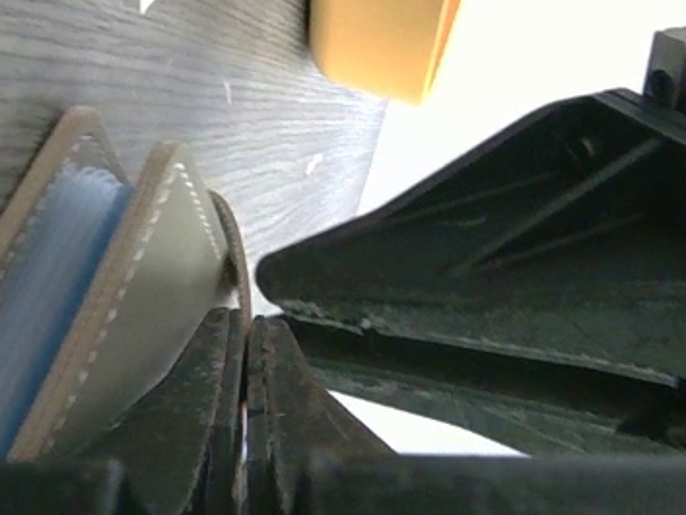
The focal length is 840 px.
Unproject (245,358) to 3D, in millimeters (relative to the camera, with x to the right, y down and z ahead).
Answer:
(-14, 14, 120)

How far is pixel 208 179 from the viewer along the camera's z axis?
0.214 meters

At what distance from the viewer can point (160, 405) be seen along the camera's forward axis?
0.321 feet

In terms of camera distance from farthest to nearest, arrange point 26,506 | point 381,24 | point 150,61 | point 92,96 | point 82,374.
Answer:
point 381,24 > point 150,61 > point 92,96 > point 82,374 > point 26,506

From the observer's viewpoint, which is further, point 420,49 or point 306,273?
point 420,49

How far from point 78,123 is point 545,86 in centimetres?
57.2

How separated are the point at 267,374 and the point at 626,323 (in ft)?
0.201

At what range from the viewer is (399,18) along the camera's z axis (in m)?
0.243

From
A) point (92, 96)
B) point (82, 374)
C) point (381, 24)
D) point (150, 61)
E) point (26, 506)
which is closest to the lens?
point (26, 506)

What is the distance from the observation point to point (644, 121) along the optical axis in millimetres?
164

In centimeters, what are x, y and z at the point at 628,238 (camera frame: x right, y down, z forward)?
(5.1, -0.4, 15.9)

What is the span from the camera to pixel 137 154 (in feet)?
0.527

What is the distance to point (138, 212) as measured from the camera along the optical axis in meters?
0.114

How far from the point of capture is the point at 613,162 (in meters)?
0.162

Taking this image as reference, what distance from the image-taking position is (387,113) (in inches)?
26.22

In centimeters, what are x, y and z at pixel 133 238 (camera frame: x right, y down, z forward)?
(-2.9, -0.3, 11.2)

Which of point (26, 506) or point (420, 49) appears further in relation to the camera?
point (420, 49)

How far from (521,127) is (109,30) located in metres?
0.086

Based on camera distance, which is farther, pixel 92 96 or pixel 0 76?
pixel 92 96

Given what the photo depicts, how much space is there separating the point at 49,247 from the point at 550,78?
58.9 centimetres

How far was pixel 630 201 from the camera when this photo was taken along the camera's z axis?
0.162 meters

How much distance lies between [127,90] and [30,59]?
0.120 feet

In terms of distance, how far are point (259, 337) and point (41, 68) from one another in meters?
0.051
